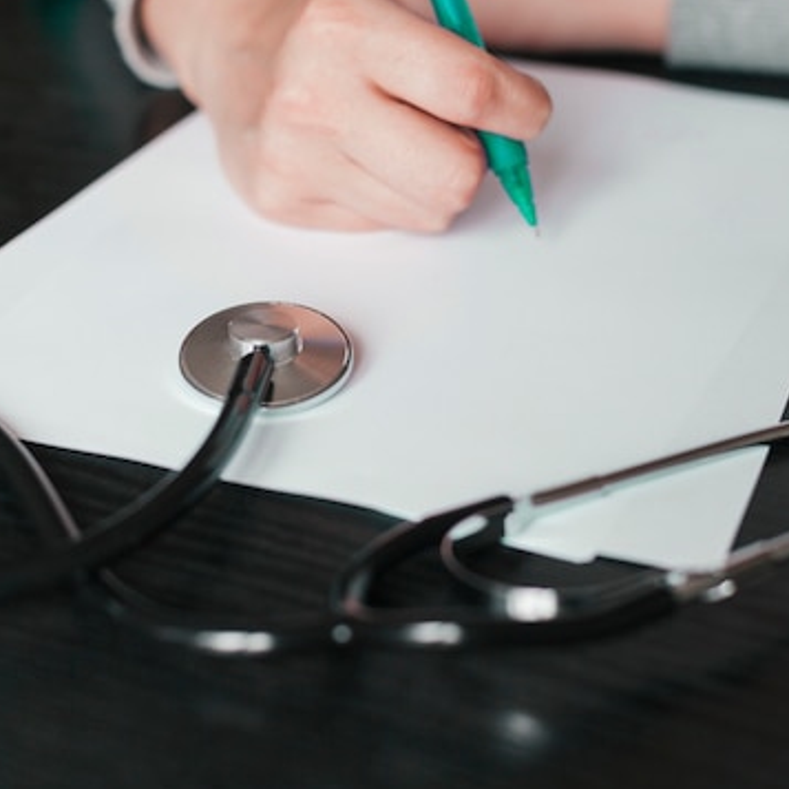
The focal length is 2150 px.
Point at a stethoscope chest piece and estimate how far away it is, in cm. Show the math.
Pixel: (286, 343)
Edges: (182, 348), (352, 356)
Size in the image = √((352 - 182)² + (356 - 348)²) = 170 px
Physical size ≈ 4.6 cm
Depth = focal length · physical size / size in the image = 2150 · 4.6 / 170 = 58.2 cm
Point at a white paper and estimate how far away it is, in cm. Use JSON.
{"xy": [454, 312], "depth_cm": 61.0}
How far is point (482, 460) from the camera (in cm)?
54.8
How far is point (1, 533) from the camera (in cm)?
52.7
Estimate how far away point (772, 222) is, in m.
0.65
